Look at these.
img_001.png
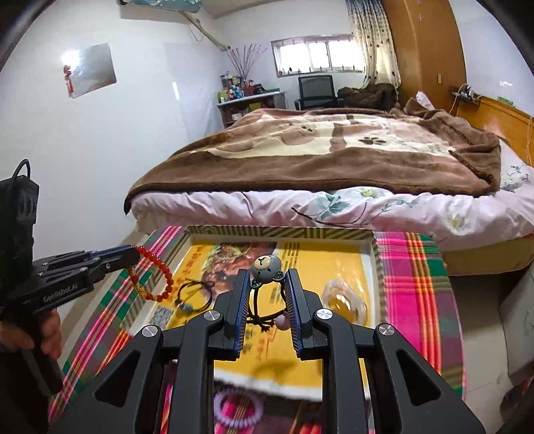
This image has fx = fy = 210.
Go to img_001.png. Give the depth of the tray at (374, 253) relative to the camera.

Roughly 25.3 centimetres

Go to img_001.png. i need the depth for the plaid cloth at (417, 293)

Roughly 20.8 centimetres

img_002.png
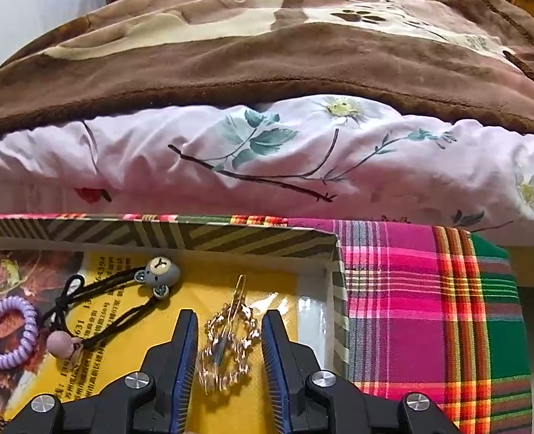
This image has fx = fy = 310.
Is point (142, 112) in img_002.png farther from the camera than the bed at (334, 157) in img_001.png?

No

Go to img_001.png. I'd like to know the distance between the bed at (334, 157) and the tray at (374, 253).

Roughly 52.5 centimetres

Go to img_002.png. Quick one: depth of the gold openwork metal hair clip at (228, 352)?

Roughly 13.3 centimetres

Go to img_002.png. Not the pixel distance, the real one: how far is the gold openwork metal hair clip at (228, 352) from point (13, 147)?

Roughly 49.2 centimetres

